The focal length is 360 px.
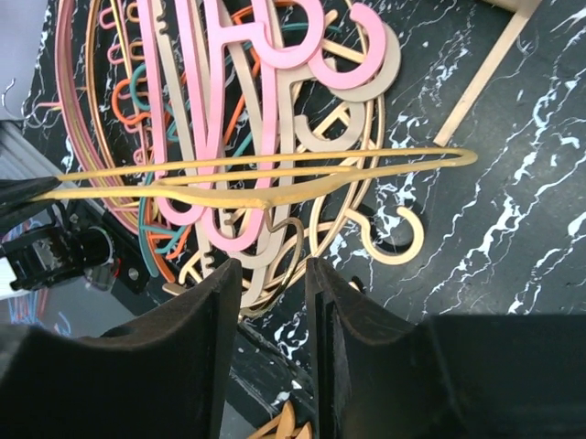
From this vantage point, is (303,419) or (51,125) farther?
(51,125)

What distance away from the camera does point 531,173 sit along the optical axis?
345mm

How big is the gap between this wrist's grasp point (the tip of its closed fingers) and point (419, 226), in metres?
0.263

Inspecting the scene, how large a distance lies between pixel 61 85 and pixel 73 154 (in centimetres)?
12.1

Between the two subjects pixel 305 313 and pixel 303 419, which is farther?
pixel 303 419

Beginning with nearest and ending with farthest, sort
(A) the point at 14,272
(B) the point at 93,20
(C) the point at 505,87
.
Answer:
(C) the point at 505,87
(A) the point at 14,272
(B) the point at 93,20

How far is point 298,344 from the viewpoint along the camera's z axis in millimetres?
488

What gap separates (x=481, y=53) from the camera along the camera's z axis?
0.342m

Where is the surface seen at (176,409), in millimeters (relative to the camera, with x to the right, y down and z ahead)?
(-23, 36, 69)

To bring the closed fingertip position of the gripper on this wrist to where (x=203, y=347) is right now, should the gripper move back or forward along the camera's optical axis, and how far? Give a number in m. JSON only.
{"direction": "back", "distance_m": 0.060}

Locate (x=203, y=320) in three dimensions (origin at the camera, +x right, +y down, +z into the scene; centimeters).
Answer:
(-2.2, 2.4, 9.0)

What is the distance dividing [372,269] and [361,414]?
1.219ft

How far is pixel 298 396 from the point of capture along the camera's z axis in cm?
50.8

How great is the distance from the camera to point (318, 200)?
0.414 metres

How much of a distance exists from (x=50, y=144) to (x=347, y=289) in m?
0.683

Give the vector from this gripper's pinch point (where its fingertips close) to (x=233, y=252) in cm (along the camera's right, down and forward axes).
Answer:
(-6.6, 2.0, 29.5)

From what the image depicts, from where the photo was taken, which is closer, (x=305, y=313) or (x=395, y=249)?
(x=395, y=249)

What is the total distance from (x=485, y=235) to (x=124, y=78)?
1.685 ft

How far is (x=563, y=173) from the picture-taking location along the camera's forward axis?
335 millimetres

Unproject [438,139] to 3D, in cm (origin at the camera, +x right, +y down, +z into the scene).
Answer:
(14.1, -8.2, 35.1)

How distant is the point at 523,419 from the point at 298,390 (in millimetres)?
526

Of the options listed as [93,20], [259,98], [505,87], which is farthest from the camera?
[93,20]

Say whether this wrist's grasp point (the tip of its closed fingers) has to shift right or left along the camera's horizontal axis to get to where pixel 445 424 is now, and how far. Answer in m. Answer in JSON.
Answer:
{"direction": "right", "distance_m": 0.023}

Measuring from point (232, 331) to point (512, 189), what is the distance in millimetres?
334

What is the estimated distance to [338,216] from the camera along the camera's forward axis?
409 millimetres

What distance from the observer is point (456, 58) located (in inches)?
13.83

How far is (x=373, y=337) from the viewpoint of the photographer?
2.57 inches
